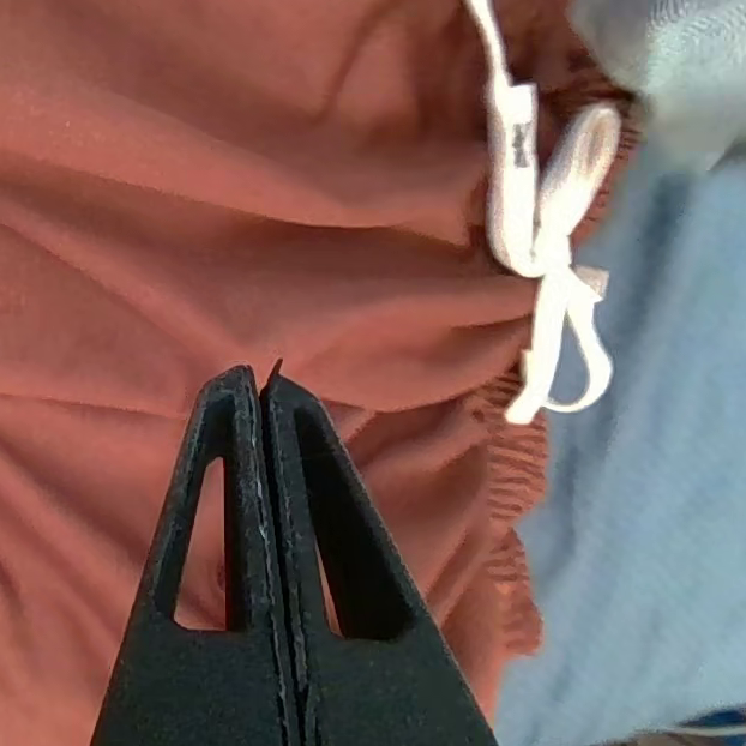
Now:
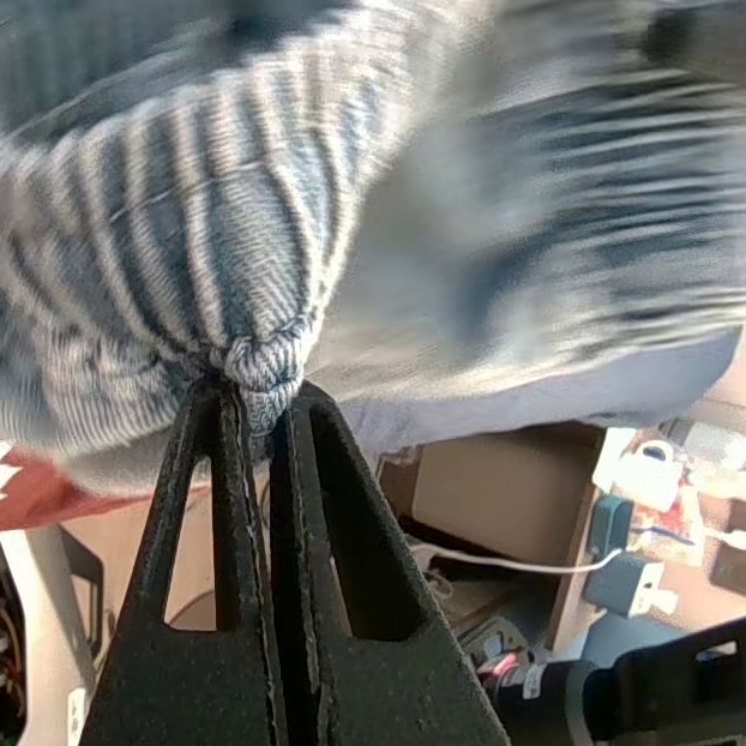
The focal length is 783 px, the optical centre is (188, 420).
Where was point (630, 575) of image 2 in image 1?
out of view
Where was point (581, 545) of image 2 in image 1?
out of view
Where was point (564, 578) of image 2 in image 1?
out of view
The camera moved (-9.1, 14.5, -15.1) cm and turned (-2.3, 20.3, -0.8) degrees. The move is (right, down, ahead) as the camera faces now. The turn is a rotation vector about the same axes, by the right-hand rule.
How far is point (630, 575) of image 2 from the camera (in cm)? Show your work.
In image 1: out of view, so can't triangulate
Depth ≈ 154.0 cm
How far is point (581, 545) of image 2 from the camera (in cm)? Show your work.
In image 1: out of view, so can't triangulate
Depth ≈ 144.6 cm
